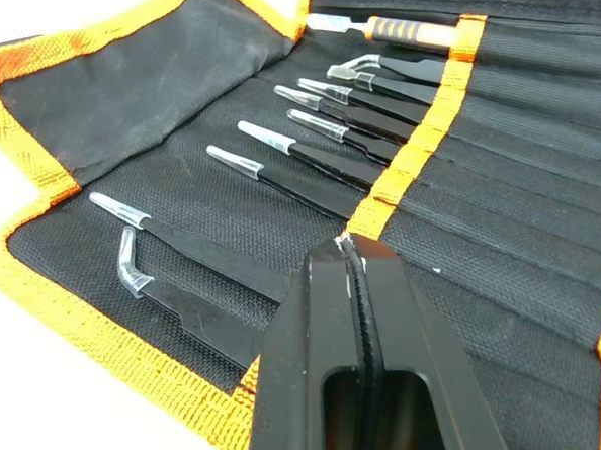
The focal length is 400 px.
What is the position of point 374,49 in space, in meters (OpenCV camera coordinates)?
(0.035, -0.083, 0.186)

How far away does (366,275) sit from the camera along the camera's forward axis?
0.074m

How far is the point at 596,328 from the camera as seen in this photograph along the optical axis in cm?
9.5

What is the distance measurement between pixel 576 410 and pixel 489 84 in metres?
0.125

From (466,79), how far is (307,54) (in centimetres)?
7.9

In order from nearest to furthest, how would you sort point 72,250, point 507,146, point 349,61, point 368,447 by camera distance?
point 368,447 → point 72,250 → point 507,146 → point 349,61

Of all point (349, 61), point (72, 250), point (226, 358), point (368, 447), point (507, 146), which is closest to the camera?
point (368, 447)

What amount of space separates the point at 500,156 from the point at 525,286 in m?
0.056

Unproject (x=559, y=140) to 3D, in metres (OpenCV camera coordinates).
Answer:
(0.096, -0.032, 0.144)

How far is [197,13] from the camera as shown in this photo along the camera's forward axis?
0.195m

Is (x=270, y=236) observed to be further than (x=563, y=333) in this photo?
Yes

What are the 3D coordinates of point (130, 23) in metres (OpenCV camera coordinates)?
(-0.076, -0.090, 0.175)

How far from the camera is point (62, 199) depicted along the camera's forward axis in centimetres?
13.2

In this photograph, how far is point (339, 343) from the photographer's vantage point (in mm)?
60

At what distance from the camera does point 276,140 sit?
15.1 centimetres

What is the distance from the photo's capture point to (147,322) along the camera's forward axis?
0.100 m

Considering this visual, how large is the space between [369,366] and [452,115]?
12.5 centimetres

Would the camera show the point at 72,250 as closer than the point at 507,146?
Yes

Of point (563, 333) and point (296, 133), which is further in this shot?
point (296, 133)

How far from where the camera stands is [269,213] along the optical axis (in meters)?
0.127

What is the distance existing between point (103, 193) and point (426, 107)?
4.97 inches

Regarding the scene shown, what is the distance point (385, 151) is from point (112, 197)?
9.7 centimetres

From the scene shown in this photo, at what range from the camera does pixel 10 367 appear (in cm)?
9.0
